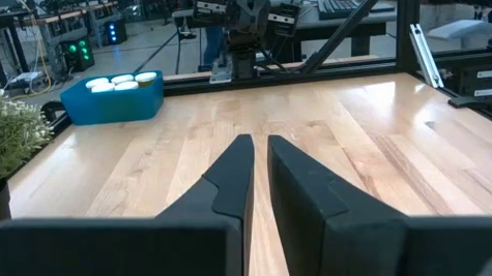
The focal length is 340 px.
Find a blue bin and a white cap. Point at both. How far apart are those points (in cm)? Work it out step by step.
Blue bin: pixel (125, 105), depth ≈ 64.4 cm
White cap: pixel (97, 81), depth ≈ 70.7 cm
Difference in the image plane ≈ 9.4 cm
Depth difference = 70.7 − 64.4 = 6.3 cm
Straight-line distance = √(difference in the image plane² + depth difference²) = √(9.4² + 6.3²) = 11.3 cm
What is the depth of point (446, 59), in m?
0.735
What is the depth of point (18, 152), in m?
0.296
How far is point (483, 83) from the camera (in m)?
0.726
